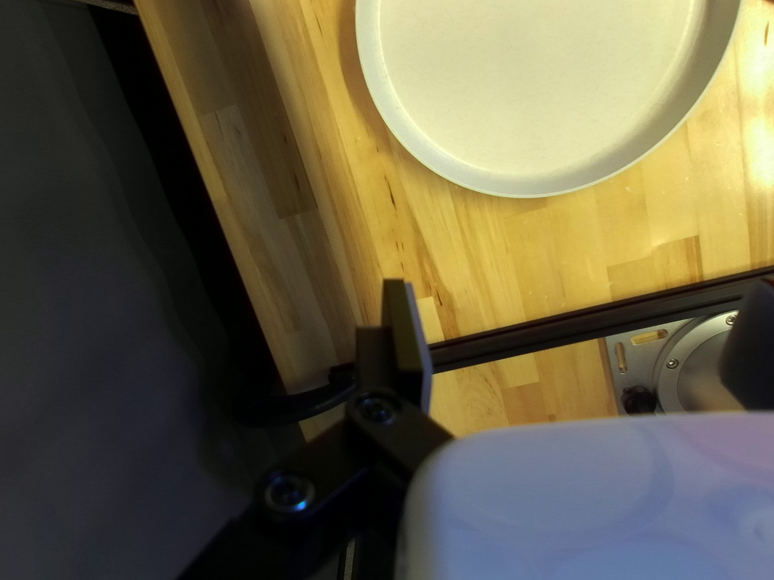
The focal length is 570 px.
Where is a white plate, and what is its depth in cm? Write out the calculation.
Location: (532, 81)
Opposite edges: (373, 99), (699, 99)
Size in the image = 699 - 373 = 326 px
Physical size ≈ 22.9 cm
Distance = focal length · physical size / size in the image = 570 · 22.9 / 326 = 40.0 cm
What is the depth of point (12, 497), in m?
0.351
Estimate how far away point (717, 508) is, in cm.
6.6
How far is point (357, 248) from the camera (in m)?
0.476
